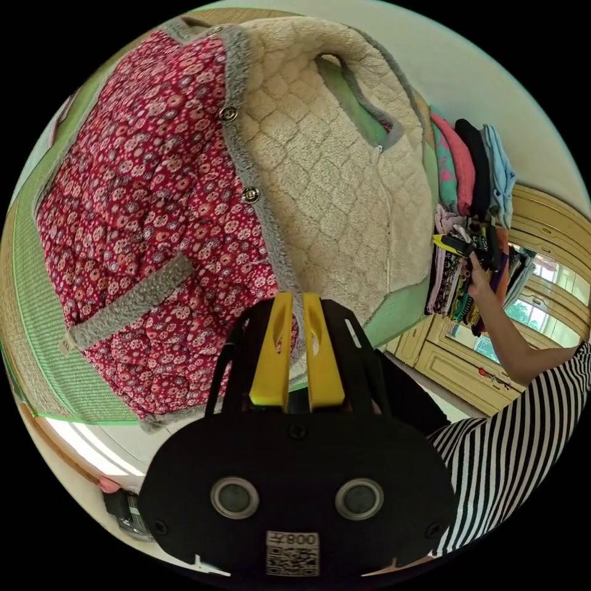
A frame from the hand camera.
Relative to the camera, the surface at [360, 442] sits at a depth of 0.043 m.
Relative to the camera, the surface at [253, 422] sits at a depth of 0.049 m.
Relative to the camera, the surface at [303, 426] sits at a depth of 0.049 m.
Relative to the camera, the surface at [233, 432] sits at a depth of 0.046 m.
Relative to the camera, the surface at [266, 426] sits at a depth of 0.048 m.
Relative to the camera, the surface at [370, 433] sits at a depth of 0.045 m.
